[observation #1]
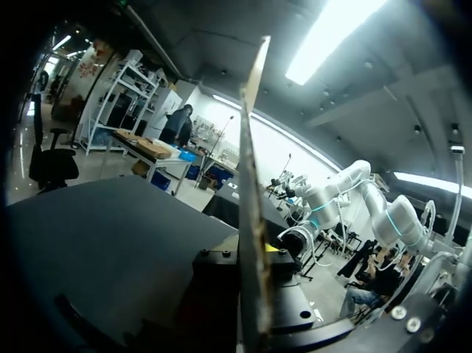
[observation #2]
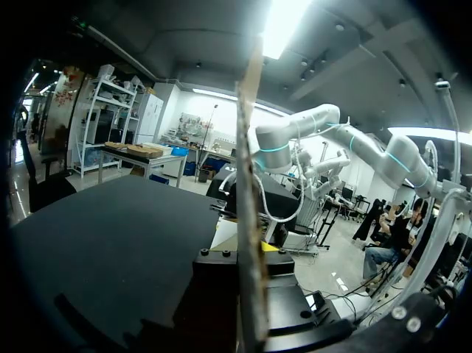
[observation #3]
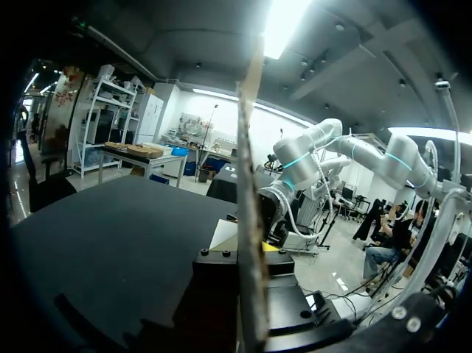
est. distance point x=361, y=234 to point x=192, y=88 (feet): 18.3
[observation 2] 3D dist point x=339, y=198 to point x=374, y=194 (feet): 13.5
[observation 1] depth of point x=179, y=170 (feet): 11.8
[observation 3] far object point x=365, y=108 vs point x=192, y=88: point x=192, y=88
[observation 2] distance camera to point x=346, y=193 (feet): 11.9
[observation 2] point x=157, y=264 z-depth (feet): 0.8
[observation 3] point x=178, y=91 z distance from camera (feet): 12.7
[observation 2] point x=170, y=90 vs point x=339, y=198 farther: point x=170, y=90
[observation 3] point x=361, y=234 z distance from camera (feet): 7.0
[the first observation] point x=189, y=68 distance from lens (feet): 10.4
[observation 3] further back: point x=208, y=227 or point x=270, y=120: point x=270, y=120
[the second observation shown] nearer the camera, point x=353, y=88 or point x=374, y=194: point x=353, y=88
